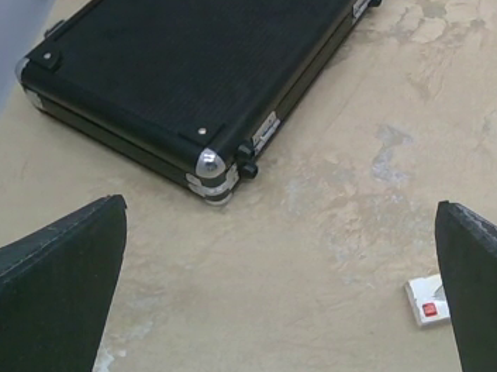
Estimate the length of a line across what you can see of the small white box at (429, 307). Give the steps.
Physical size ~ 3.0 cm
Endpoints: (421, 278), (434, 324)
Apparent size = sqrt((434 - 421)**2 + (324 - 278)**2) = 48 px
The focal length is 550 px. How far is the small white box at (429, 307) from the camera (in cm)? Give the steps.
Distance = focal length * physical size / apparent size = 550 * 3.0 / 48 = 34.4 cm
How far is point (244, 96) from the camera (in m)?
0.415
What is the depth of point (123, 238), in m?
0.144
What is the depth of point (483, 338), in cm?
10.9
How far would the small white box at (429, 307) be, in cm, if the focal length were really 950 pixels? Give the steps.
Distance = focal length * physical size / apparent size = 950 * 3.0 / 48 = 59.4 cm
